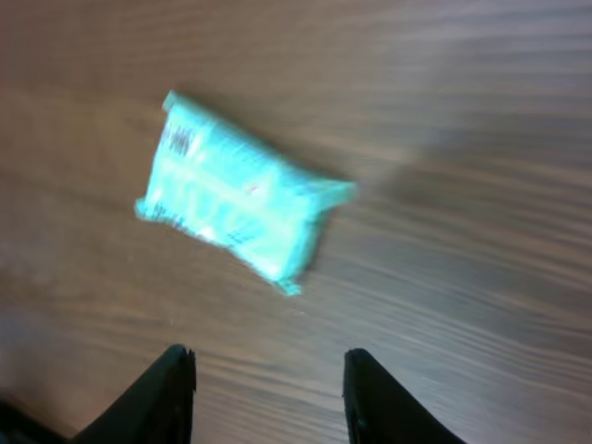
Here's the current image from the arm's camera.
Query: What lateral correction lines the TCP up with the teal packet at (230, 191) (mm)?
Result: Just about 26 millimeters to the left.
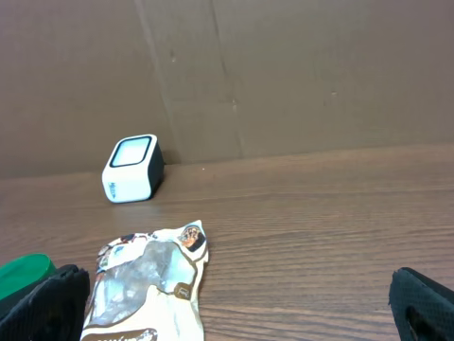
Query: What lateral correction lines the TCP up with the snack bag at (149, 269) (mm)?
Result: Just about 109 millimeters to the left.
